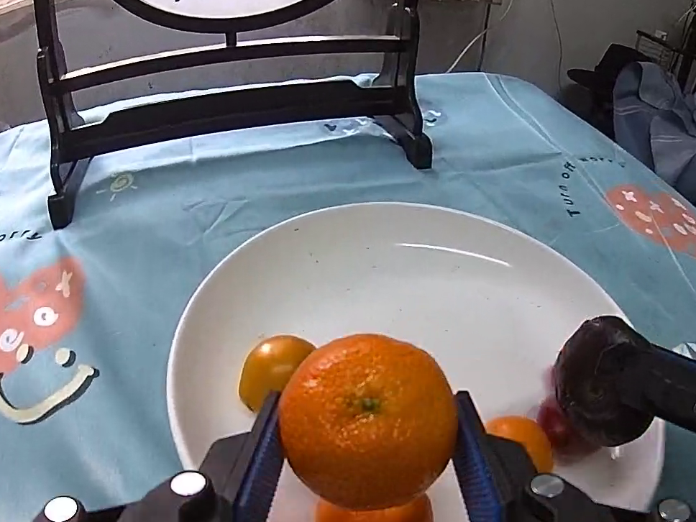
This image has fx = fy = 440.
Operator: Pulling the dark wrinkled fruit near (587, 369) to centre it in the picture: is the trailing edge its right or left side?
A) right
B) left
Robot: A) right
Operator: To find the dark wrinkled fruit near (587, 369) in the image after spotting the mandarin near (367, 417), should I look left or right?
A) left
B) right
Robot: B) right
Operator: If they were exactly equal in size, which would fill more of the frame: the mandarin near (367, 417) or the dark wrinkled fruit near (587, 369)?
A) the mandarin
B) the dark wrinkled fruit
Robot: A) the mandarin
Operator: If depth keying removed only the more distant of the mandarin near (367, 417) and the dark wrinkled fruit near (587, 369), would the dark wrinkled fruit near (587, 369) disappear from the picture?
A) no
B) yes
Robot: B) yes
